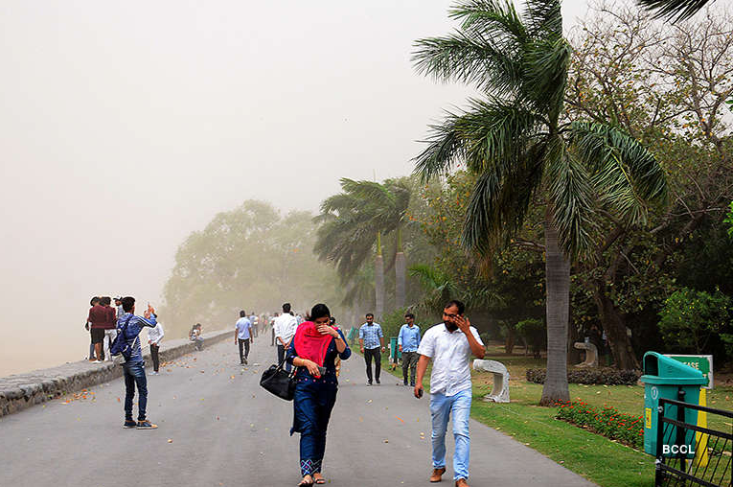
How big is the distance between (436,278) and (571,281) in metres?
5.62

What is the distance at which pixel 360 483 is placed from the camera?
8.50 m

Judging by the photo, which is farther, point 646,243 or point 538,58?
point 646,243

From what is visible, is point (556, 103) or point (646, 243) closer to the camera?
point (556, 103)

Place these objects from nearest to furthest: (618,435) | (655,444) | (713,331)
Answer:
(655,444)
(618,435)
(713,331)

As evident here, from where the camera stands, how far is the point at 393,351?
2935 centimetres

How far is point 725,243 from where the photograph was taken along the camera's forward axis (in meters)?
26.2

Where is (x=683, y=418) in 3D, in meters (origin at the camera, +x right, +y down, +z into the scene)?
(3.08, 1.70, 7.93)

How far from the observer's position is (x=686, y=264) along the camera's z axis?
91.1 ft

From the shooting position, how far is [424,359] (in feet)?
28.7

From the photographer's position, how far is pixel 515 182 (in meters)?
17.4

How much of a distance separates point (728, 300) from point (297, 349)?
19.5 meters

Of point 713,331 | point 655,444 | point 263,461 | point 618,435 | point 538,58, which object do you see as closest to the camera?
point 655,444

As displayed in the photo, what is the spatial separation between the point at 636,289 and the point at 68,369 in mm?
17770

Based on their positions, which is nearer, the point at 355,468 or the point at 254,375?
the point at 355,468

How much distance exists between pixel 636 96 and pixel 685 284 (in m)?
7.05

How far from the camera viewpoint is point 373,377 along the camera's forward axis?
970 inches

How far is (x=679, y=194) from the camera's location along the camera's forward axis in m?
26.3

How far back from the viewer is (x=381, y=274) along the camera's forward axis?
1733 inches

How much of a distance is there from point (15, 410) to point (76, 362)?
9904mm

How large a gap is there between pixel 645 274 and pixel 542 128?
11.0 meters

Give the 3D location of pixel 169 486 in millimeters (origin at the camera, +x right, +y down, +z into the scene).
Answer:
(-2009, 2472, 8273)

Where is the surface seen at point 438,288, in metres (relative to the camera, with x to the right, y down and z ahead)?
(2.75, 1.70, 31.13)
